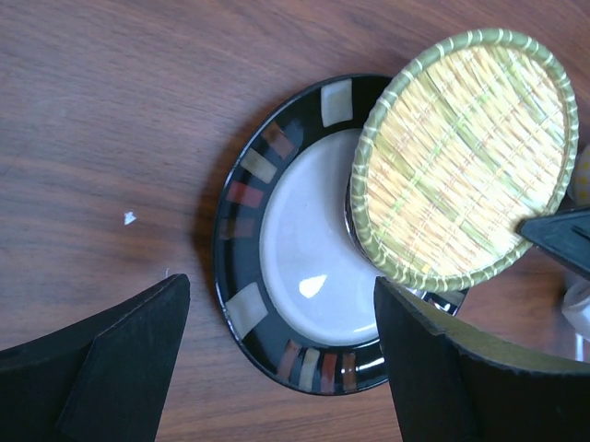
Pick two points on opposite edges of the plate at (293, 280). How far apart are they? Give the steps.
Actual span ~ 19.1 cm
Opposite edges: (299, 390), (302, 91)
Span in the image = sqrt((302 - 299)**2 + (390 - 91)**2) = 299 px
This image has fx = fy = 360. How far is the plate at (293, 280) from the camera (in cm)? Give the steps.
Depth = focal length * actual span / span in the image = 360 * 19.1 / 299 = 23.0 cm
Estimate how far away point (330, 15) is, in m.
0.239
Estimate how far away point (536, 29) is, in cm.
33.2
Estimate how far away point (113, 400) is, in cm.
8.7
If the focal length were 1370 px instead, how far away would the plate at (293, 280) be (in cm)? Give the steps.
Depth = focal length * actual span / span in the image = 1370 * 19.1 / 299 = 87.5 cm
